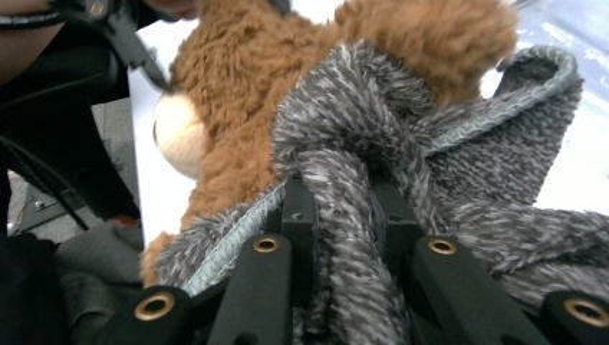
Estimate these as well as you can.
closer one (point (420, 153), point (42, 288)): point (420, 153)
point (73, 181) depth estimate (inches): 17.5
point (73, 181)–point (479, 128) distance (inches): 20.4
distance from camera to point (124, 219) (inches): 14.9
